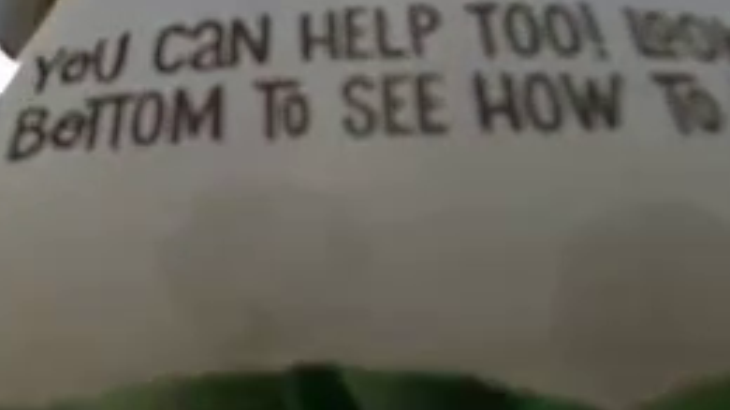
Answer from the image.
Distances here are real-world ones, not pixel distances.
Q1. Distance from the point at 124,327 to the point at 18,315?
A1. I get 7 mm.

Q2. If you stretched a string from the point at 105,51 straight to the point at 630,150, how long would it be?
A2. The distance is about 34 mm.

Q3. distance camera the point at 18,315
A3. It's 51 mm away.

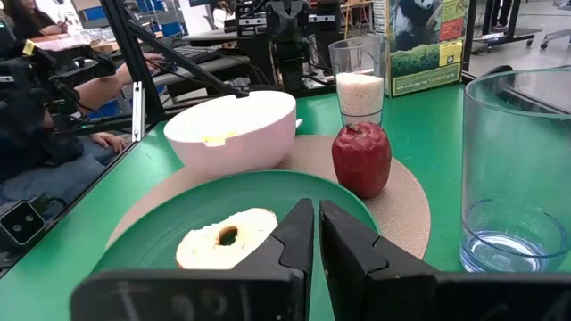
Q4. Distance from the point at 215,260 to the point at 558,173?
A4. I get 240 mm.

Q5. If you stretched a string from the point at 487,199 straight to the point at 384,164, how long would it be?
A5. The distance is about 125 mm.

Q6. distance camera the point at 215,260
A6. It's 249 mm away.

